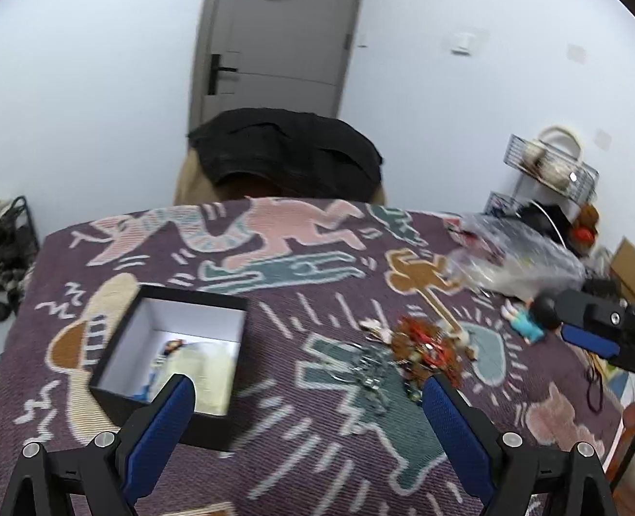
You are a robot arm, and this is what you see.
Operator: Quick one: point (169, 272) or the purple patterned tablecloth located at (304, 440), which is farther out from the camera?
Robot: Point (169, 272)
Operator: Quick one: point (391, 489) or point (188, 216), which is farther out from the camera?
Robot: Point (188, 216)
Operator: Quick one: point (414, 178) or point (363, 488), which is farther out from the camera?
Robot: Point (414, 178)
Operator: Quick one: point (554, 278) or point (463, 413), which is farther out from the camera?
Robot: Point (554, 278)
